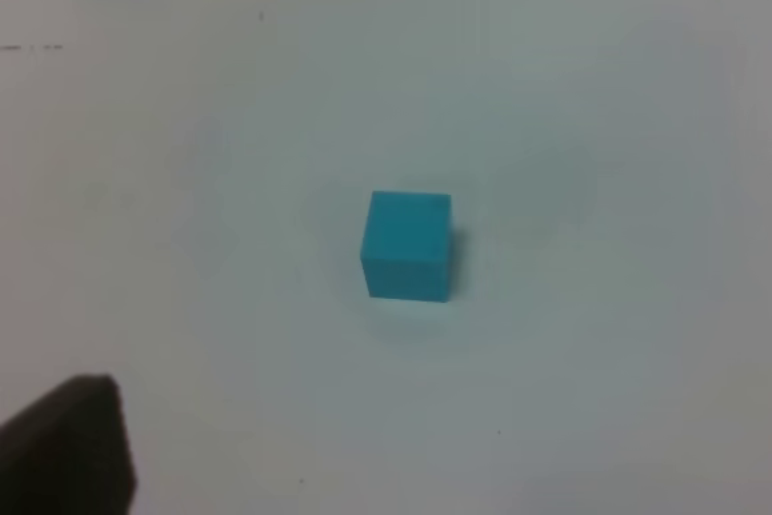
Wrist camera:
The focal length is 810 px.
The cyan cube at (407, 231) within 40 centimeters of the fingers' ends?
Yes
